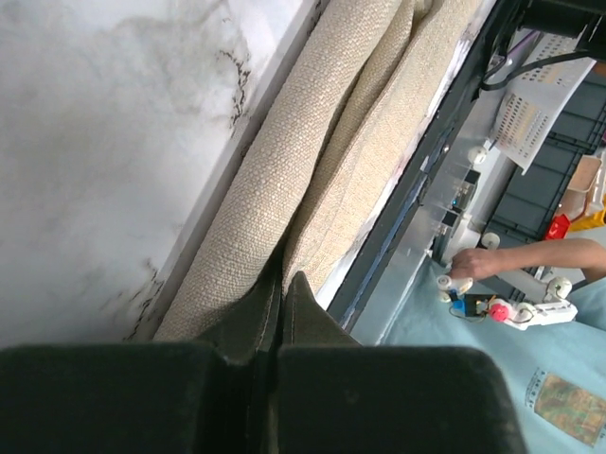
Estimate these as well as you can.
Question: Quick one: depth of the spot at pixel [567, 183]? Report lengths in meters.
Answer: I'd say 2.146 meters.

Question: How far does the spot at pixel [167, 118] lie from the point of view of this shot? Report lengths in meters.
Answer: It's roughly 0.077 meters from the lens.

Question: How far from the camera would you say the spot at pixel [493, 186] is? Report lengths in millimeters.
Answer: Somewhere near 2302 millimeters.

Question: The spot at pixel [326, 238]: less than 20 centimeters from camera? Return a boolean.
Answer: True

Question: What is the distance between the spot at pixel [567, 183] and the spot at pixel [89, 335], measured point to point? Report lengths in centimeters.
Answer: ~261.8 centimeters

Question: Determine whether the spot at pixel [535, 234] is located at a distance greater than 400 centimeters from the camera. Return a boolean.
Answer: False

